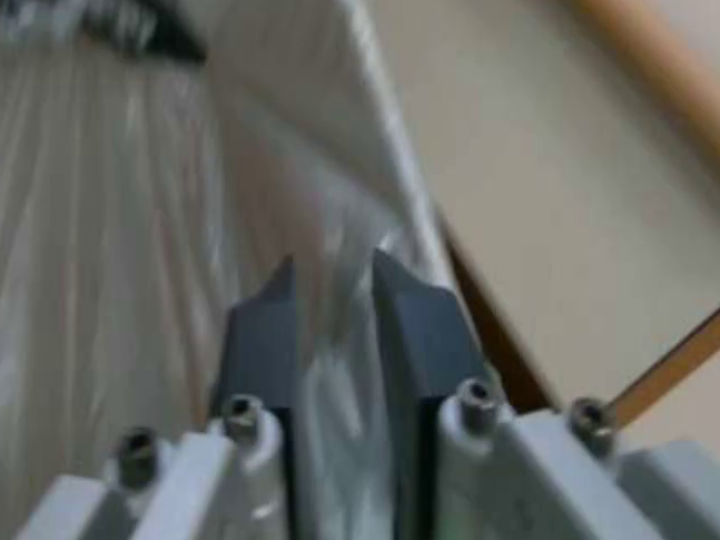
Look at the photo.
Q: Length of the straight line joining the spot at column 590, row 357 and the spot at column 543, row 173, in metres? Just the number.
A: 0.104
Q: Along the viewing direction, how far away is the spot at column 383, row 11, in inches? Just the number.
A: 18.4
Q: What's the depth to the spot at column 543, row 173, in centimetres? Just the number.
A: 40.6
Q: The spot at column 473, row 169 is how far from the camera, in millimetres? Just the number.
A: 438
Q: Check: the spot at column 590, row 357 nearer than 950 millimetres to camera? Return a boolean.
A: true
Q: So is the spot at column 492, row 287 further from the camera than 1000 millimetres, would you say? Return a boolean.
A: false
